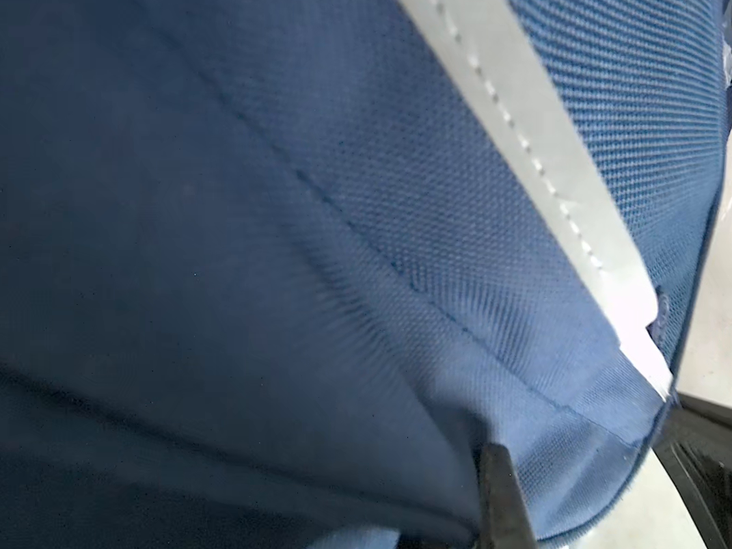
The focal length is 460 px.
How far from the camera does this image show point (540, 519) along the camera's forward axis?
0.121 metres

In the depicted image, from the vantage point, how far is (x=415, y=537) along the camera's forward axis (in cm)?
7.7

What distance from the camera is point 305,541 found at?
9.2cm

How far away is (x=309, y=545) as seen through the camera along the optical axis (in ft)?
0.303

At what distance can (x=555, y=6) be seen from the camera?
5.8 centimetres

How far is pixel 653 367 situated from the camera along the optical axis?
12.6 centimetres

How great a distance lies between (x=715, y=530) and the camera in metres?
0.179

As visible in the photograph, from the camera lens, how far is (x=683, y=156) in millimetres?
102

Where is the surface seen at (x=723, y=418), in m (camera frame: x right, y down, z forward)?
(0.152, 0.058, 0.175)

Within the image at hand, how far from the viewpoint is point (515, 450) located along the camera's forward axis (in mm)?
111
